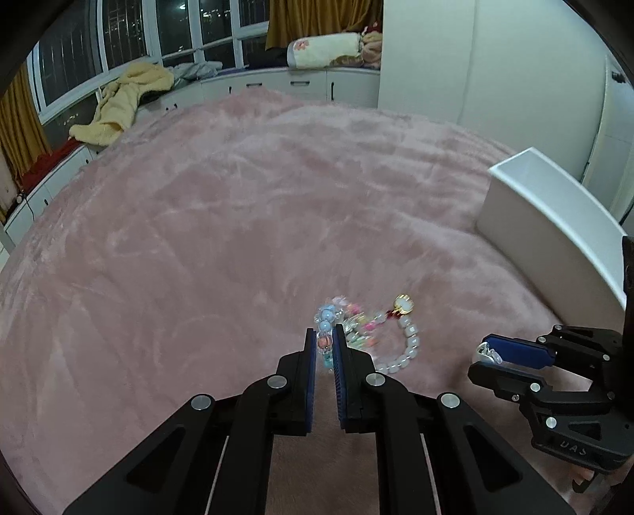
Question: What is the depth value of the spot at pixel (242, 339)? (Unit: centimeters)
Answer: 18.7 centimeters

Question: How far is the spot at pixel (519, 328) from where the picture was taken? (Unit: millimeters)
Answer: 178 millimeters

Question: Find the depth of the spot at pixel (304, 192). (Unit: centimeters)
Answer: 29.4 centimeters

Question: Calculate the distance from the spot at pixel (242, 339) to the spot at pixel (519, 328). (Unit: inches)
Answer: 10.4 inches

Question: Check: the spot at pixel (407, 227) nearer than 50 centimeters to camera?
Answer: yes

